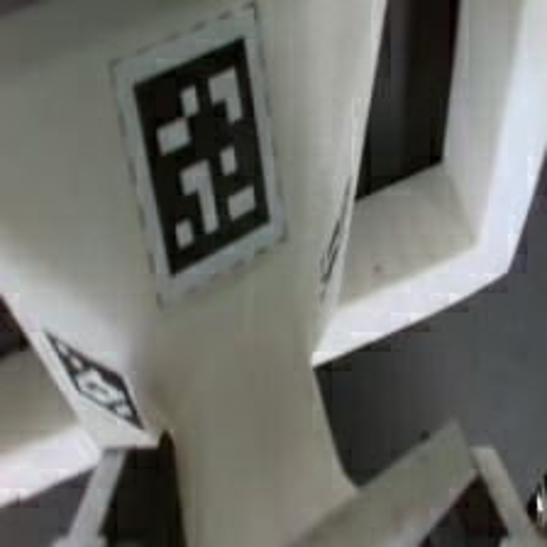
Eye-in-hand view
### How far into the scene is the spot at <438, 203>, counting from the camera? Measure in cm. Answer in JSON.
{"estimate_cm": 17}

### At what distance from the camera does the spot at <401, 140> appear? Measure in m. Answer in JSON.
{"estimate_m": 0.16}

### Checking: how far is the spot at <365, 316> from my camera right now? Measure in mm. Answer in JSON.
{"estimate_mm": 161}

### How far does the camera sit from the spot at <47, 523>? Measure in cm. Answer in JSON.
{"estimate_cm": 25}

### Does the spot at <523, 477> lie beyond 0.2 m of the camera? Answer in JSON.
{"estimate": true}

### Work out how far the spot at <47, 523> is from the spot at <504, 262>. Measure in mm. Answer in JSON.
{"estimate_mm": 274}

